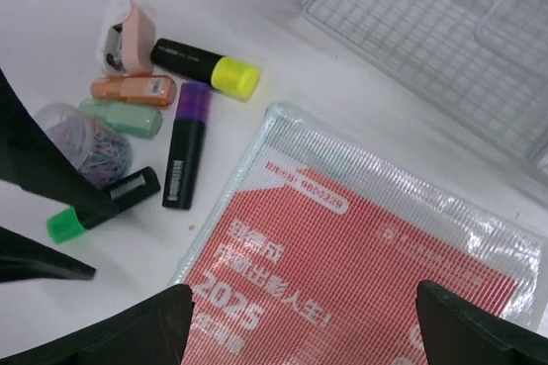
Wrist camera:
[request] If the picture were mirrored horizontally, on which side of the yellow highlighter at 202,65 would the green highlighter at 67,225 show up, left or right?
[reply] right
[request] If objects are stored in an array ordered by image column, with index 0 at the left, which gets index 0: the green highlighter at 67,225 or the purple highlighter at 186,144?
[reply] the green highlighter
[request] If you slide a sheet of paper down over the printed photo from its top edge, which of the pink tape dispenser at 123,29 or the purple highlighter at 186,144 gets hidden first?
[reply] the pink tape dispenser
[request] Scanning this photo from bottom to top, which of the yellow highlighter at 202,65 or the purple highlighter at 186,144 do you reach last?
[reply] the yellow highlighter
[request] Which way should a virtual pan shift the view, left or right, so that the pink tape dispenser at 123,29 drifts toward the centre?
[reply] left
